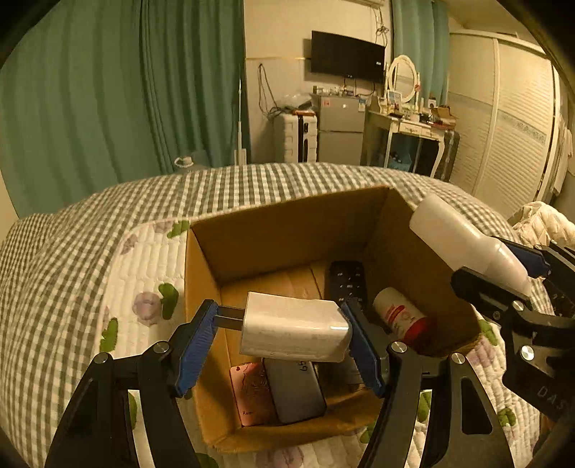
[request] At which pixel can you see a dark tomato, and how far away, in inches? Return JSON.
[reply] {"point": null, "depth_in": null}
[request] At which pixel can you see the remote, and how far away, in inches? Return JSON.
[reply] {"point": [346, 283], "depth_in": 9.5}
